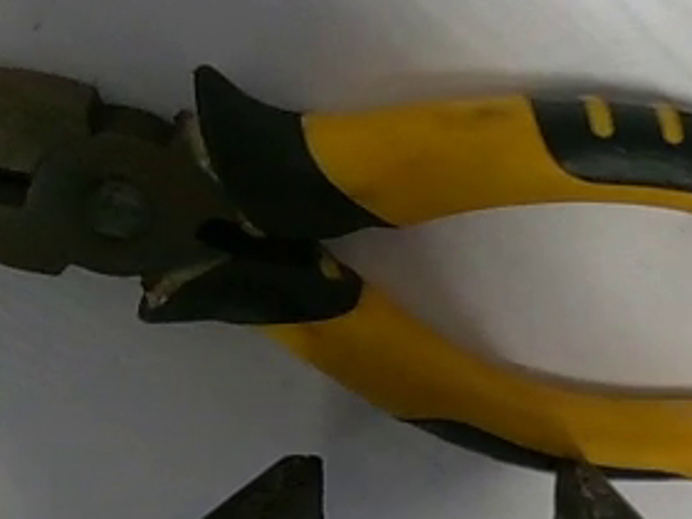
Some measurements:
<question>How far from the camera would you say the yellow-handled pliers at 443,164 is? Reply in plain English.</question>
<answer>About 11.5 cm.</answer>
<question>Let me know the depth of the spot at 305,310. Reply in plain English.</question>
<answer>It's about 12.6 cm away.</answer>
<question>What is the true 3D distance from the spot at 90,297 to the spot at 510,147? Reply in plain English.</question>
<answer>6.0 cm</answer>
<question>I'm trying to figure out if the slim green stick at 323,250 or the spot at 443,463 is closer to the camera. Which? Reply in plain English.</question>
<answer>I don't see a slim green stick.</answer>
